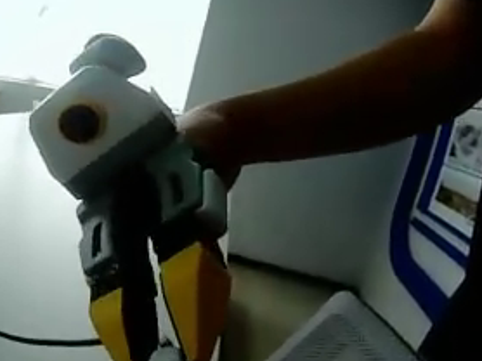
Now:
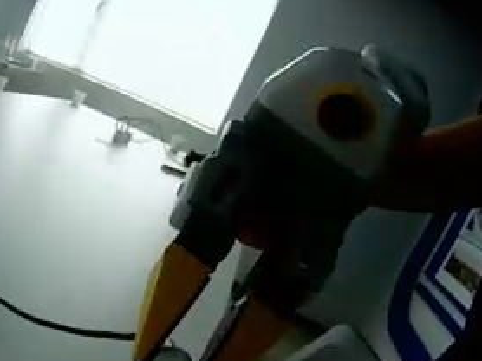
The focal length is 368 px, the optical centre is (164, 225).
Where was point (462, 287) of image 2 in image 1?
[457, 214]
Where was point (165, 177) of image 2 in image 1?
hidden
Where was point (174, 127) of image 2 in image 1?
hidden
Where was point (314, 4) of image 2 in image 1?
out of view
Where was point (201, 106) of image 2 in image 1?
[162, 88]
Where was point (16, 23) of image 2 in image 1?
out of view
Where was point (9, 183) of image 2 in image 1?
out of view
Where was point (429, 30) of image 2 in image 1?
out of view
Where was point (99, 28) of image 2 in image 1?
[45, 34]
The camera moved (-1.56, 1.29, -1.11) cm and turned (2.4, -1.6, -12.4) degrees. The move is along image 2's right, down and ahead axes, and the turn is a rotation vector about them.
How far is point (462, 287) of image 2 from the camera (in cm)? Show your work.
In image 1: (457, 214)
Lens distortion: too large to triangulate
Depth ~ 134.8 cm
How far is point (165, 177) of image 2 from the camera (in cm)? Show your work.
In image 1: hidden, so can't triangulate
Depth ~ 125.1 cm
